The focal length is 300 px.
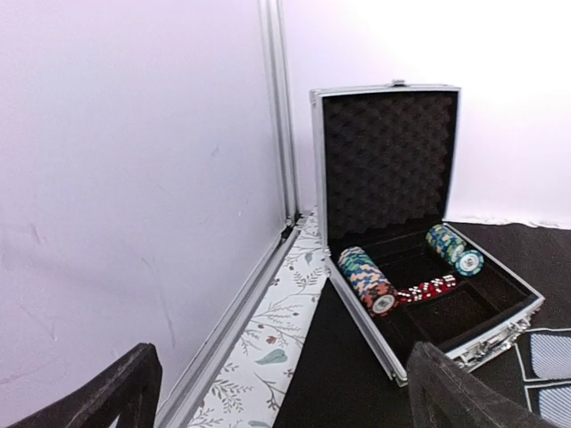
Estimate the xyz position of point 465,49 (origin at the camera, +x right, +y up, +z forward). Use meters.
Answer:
(0.291, 0.257, 0.378)

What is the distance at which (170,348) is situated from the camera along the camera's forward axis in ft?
0.990

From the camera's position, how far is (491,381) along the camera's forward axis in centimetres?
21.8

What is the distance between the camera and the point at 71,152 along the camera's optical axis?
0.183 m

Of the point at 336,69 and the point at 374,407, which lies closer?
the point at 374,407

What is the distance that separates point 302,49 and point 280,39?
4.2cm

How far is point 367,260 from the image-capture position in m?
0.349

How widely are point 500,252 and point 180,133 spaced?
47.8 cm

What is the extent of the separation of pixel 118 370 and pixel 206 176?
0.990 ft

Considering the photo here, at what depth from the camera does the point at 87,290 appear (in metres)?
0.209

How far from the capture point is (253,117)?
1.473 ft

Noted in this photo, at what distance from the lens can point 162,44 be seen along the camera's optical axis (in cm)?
25.0

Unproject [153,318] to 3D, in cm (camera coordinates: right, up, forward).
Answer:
(-13.3, -11.2, 28.2)

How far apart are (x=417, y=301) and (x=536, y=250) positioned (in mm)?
273

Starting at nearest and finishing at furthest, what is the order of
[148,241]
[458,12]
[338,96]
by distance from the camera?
[148,241]
[338,96]
[458,12]

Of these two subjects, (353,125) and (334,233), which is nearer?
(353,125)

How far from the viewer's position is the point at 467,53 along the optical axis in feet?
1.249

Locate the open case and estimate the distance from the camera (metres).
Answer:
[500,325], 0.234 metres
